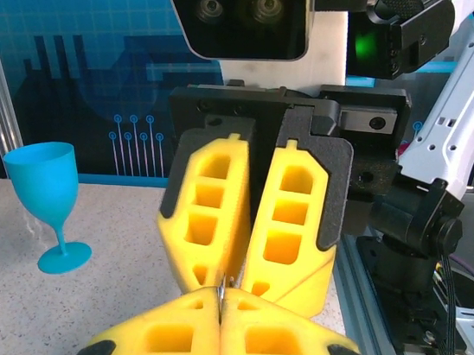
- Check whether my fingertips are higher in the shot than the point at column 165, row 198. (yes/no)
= no
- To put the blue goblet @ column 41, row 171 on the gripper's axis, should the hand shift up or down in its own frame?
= down
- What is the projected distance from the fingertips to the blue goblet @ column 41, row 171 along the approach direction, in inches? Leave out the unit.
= 11.4
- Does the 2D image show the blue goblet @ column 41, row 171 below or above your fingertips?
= above
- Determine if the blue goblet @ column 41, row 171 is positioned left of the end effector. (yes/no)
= yes
